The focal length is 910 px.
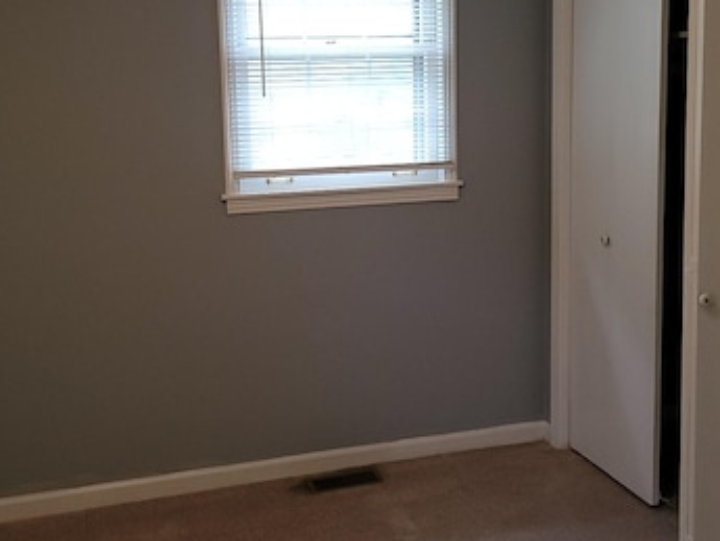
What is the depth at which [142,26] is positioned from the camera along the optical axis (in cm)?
313

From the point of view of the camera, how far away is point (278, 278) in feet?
11.3

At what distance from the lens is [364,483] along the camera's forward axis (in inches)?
139

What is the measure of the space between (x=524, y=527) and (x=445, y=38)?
181 centimetres

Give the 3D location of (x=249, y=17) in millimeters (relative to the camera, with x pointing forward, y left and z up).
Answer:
(3230, 398, 911)

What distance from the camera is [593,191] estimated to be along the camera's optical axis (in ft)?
11.2

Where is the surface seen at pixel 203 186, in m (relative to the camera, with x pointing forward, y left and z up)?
(3.29, 0.57, 0.30)

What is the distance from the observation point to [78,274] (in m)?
3.23

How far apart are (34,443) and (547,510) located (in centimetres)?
185

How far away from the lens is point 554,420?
12.6ft

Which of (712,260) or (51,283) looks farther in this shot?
(51,283)

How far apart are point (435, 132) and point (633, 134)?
2.53 feet

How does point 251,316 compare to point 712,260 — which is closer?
point 712,260

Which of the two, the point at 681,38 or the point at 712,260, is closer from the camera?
the point at 712,260

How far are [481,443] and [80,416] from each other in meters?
1.60

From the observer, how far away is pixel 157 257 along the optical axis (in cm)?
330

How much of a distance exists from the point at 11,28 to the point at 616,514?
105 inches

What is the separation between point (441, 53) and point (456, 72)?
0.09m

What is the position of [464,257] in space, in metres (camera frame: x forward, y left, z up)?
(3.66, -0.42, 0.05)

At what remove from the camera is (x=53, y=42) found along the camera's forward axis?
3.06m

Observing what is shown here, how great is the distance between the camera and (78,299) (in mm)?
3254
